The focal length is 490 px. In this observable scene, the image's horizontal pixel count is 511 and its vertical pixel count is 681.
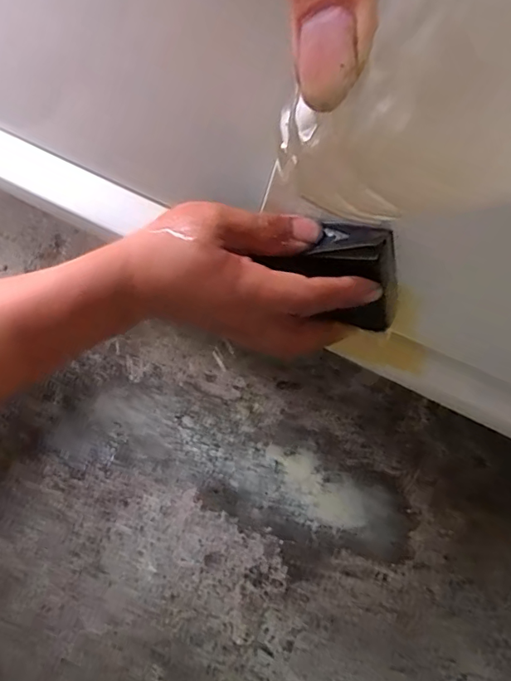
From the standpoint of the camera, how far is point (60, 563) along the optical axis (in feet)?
1.577

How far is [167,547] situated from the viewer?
0.515m

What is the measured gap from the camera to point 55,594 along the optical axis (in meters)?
0.462

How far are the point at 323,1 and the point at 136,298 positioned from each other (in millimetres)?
180

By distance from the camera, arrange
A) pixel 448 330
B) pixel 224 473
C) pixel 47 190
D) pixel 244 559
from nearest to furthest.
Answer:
pixel 448 330
pixel 47 190
pixel 244 559
pixel 224 473

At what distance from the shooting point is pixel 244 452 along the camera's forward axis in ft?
1.993

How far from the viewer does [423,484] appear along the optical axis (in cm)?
64.3

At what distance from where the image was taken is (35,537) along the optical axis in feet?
1.607

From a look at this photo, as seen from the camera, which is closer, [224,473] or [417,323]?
[417,323]

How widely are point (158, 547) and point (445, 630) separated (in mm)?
322

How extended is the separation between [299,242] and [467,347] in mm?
143

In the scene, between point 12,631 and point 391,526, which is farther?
point 391,526

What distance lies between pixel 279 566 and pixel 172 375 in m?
0.278

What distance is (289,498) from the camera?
58.6cm

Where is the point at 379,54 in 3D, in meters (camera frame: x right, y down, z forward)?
(0.023, -0.056, 0.111)

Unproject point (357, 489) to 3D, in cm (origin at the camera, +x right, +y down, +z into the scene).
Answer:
(11.9, 19.3, 62.0)

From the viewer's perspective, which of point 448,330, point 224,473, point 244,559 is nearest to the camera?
point 448,330

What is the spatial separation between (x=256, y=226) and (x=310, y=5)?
0.165 meters

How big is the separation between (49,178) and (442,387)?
14.80 inches

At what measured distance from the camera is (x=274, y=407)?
661 millimetres

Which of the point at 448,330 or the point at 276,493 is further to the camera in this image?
the point at 276,493

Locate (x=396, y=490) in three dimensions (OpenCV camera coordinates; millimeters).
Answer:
(167, 195, 631)

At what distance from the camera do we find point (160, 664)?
44.9cm
